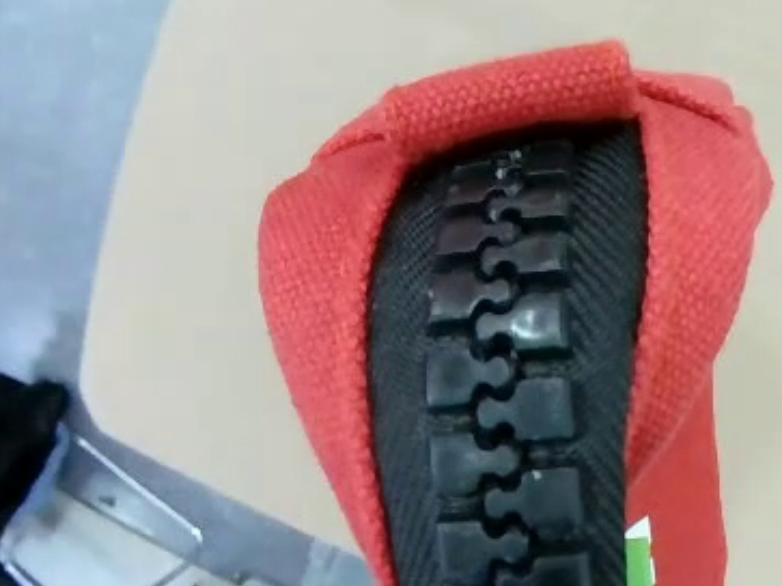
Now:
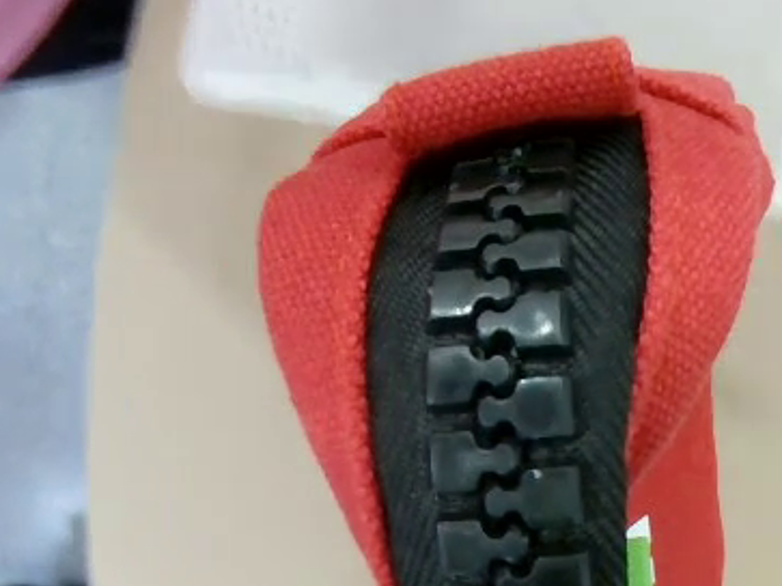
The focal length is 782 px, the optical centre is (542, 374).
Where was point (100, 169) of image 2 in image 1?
out of view
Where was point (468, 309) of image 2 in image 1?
moved
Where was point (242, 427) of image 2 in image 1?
[278, 61]
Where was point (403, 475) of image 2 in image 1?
on the gripper
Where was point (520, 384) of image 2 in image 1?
moved
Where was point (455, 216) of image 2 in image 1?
on the gripper
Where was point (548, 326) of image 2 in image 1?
moved
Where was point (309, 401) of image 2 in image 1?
on the gripper
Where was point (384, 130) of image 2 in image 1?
on the gripper
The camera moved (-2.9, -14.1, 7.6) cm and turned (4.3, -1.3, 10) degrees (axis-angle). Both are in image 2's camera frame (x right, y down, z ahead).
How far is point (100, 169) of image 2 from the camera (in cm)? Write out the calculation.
Same point in image 1: out of view, so can't triangulate
Estimated depth ≈ 123.4 cm
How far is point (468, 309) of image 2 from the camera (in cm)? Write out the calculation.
Same point in image 1: it moved, so can't triangulate
Estimated depth ≈ 7.0 cm
